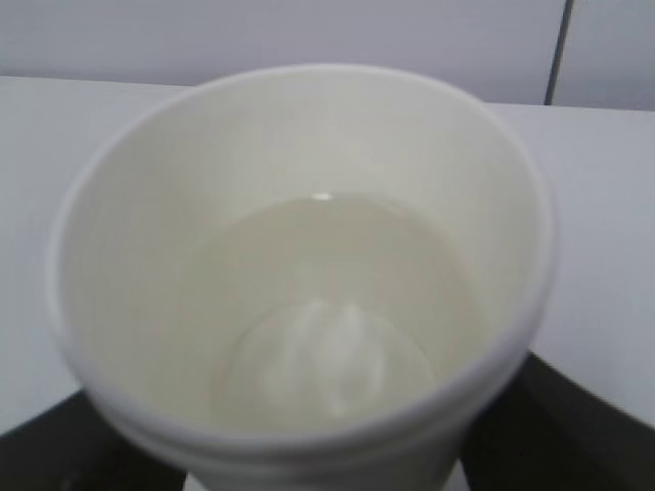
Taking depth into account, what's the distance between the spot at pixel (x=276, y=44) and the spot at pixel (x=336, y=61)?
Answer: In the real scene, the spot at pixel (x=276, y=44) and the spot at pixel (x=336, y=61) are separated by 3.8 cm, point to point.
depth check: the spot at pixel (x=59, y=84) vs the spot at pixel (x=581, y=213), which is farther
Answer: Depth comparison of the spot at pixel (x=59, y=84) and the spot at pixel (x=581, y=213): the farther is the spot at pixel (x=59, y=84).
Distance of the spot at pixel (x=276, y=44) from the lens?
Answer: The distance between the lens and the spot at pixel (x=276, y=44) is 30.8 cm.
